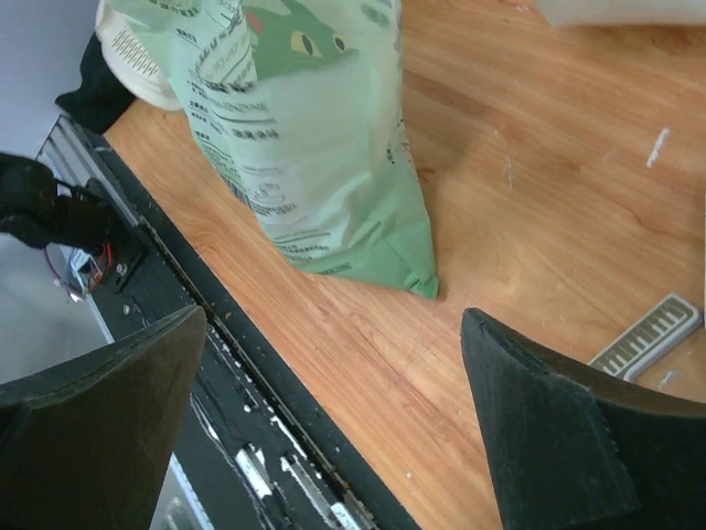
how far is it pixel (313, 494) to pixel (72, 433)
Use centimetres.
My estimate is 30.7cm.
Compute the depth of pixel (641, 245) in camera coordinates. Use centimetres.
Approximately 26.2cm.
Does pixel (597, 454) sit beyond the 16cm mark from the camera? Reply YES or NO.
NO
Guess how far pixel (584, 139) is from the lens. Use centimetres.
29.3cm or so.
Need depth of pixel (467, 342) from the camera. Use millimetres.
Maybe 143mm.
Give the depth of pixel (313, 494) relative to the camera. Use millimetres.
It's about 342mm away.
